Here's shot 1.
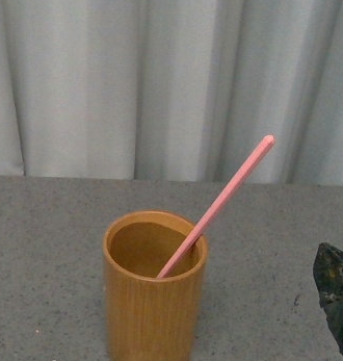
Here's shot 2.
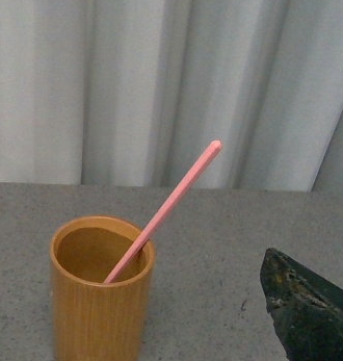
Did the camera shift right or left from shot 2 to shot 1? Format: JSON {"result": "left"}
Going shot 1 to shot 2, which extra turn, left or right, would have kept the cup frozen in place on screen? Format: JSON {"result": "left"}
